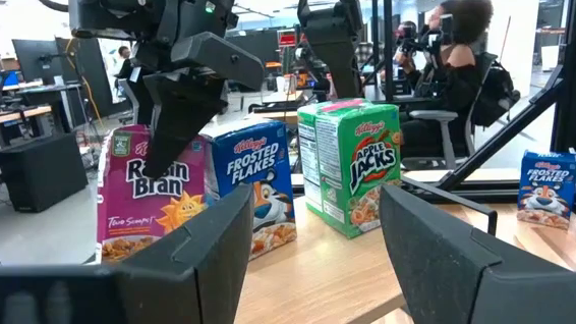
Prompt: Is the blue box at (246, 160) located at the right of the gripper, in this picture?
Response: Nope

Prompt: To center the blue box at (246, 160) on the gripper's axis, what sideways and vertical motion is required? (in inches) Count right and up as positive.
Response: (-1.9, -2.2)

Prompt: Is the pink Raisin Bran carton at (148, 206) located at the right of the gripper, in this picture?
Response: Nope

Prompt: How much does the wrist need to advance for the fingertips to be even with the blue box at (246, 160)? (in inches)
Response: 6.6

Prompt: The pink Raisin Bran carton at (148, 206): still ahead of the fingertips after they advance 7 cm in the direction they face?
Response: Yep

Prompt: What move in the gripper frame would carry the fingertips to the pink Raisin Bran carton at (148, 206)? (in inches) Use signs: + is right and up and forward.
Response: (-4.7, -3.0, 4.9)

